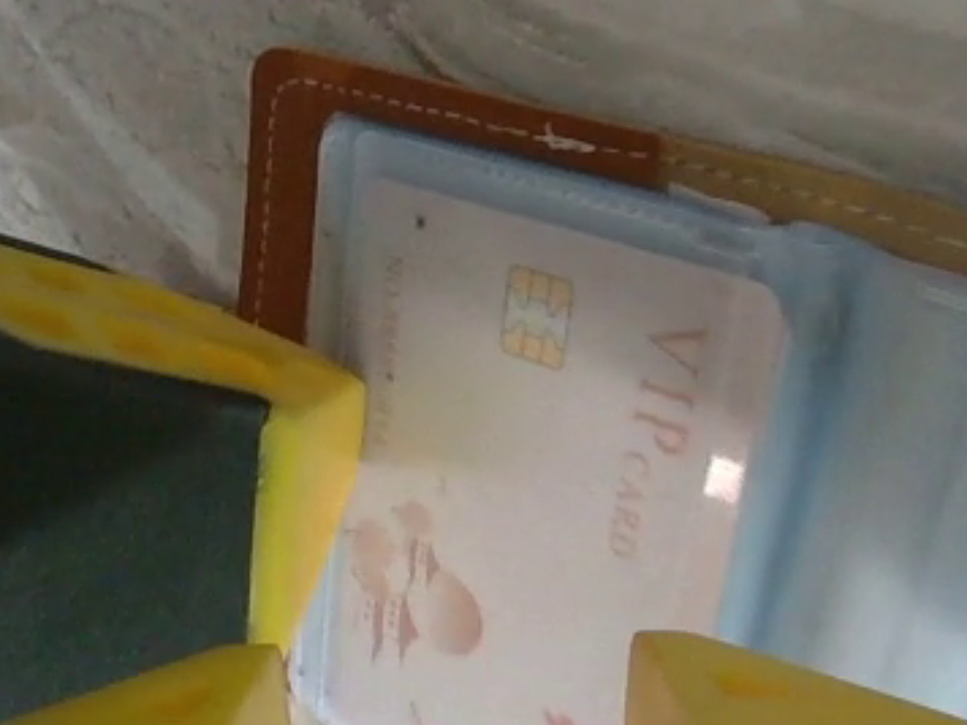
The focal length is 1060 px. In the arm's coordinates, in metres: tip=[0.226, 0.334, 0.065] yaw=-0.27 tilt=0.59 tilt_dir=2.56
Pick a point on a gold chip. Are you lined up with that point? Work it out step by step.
Gold chip: at (539, 319)
Spot straight below the gripper: (624, 519)
Offset right in the image ~ -0.012 m
Offset up in the image ~ 0.022 m
Image right, in the arm's axes = (cos(yaw), sin(yaw)) = (cos(-0.27), sin(-0.27)) = (0.964, -0.267)
Image up, in the arm's axes = (-sin(yaw), cos(yaw)) = (0.267, 0.964)
Move = offset right * image right + offset up * image up = -0.012 * (0.964, -0.267) + 0.022 * (0.267, 0.964) = (-0.006, 0.024) m
Target = tip + move = (0.226, 0.334) + (-0.006, 0.024) = (0.220, 0.358) m
Length of the move = sqrt((-0.006)**2 + 0.024**2) = 0.025 m
Lined up (within 0.02 m)? 0.025 >= 0.02, so no
